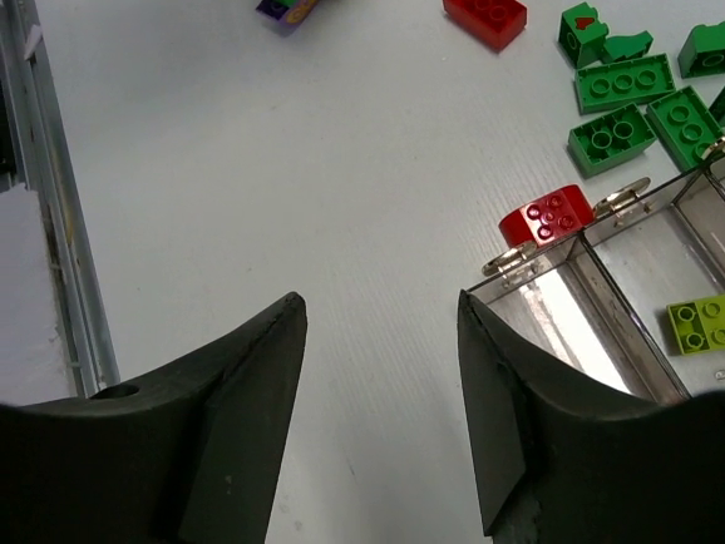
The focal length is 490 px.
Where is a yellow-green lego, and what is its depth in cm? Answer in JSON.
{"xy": [714, 322], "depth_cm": 29.6}
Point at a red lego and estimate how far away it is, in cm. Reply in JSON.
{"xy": [546, 216], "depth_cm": 33.4}
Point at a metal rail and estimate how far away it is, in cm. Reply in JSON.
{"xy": [50, 194], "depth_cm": 46.2}
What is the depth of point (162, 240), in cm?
42.0
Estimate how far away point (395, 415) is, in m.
0.34
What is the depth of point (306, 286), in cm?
38.0
